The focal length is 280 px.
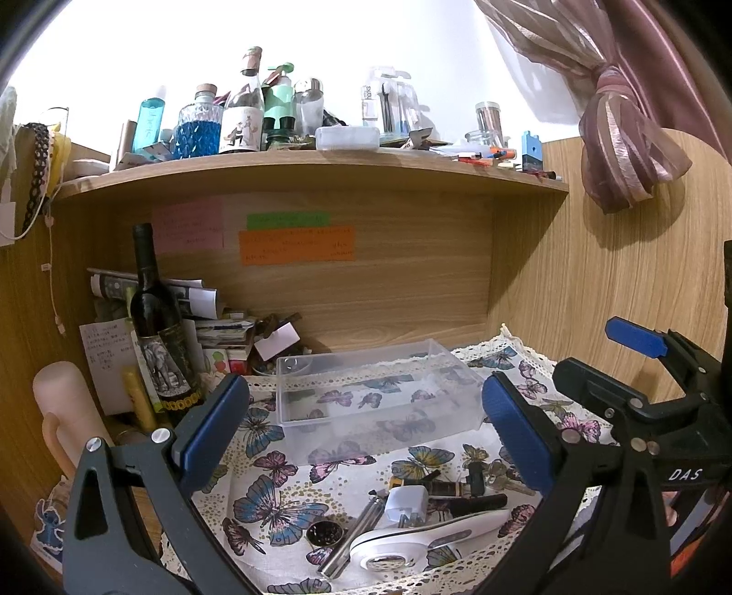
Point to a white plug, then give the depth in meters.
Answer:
(405, 501), 0.206 meters

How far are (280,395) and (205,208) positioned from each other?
343mm

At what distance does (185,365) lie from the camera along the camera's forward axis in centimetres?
30.4

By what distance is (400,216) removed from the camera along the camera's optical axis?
521 mm

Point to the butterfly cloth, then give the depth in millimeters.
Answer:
(274, 499), 229 millimeters

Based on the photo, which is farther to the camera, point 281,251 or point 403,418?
point 281,251

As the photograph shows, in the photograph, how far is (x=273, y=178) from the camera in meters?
0.329

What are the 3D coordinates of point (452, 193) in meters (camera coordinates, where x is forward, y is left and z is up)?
(0.536, -0.178, 0.212)

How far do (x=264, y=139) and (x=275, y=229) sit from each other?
7.54 inches

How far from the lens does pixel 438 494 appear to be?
0.759 feet

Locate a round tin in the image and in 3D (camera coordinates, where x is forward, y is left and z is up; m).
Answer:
(323, 533), at (0.187, 0.039, -0.217)

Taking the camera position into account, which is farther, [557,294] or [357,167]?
[557,294]

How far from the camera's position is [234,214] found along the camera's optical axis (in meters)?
0.437

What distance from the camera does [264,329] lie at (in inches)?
16.99

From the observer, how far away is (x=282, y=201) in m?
0.456

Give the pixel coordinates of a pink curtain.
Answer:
(631, 114)

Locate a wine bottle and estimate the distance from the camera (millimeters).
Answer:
(158, 330), 270 millimeters

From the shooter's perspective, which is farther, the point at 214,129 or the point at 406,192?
the point at 406,192

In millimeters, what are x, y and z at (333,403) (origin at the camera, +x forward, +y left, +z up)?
(409, 50, -166)

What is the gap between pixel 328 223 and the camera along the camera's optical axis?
489 mm

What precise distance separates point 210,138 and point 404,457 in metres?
0.440

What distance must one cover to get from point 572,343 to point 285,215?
549 millimetres

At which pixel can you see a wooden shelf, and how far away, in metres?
[320,169], 0.286 metres
